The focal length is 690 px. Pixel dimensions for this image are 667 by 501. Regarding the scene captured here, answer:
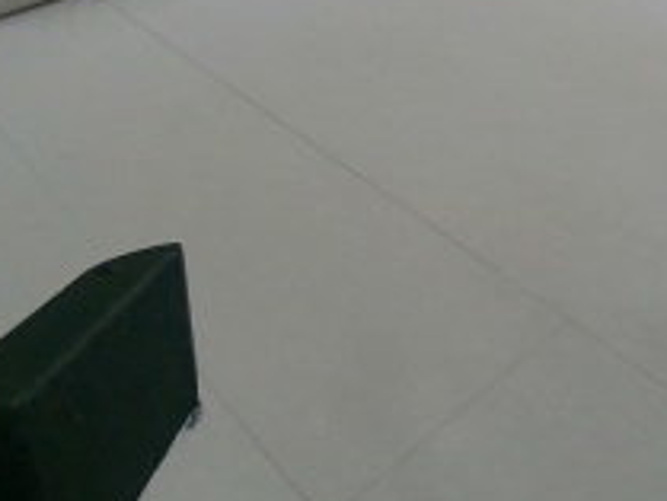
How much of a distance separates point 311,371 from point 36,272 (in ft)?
0.373

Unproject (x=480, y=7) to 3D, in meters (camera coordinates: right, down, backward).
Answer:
(0.080, -0.131, -0.365)

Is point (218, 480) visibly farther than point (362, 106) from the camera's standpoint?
No

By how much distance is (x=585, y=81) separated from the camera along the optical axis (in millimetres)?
301

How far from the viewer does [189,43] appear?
14.67 inches

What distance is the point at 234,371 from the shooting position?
0.215m

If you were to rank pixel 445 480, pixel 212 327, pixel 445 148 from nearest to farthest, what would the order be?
pixel 445 480
pixel 212 327
pixel 445 148

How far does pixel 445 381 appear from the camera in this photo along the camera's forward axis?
20.0 cm

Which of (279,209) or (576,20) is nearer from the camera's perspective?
(279,209)

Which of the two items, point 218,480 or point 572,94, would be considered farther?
point 572,94

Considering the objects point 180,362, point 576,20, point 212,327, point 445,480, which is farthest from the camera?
point 576,20

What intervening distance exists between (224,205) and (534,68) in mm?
157

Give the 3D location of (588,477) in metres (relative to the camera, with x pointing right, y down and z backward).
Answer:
(0.066, 0.058, -0.171)

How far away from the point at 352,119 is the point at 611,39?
13.7 cm

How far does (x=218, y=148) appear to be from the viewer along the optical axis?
30.1 cm

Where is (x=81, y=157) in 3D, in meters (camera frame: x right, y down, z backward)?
(-0.105, -0.039, -0.308)

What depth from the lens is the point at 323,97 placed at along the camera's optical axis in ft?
1.048

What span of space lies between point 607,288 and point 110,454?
177 mm

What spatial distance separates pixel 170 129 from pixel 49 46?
0.119 metres

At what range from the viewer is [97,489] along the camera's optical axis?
0.075 meters

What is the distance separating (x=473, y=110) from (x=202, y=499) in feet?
0.632

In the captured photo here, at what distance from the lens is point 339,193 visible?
0.883 feet

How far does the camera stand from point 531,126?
0.926 ft
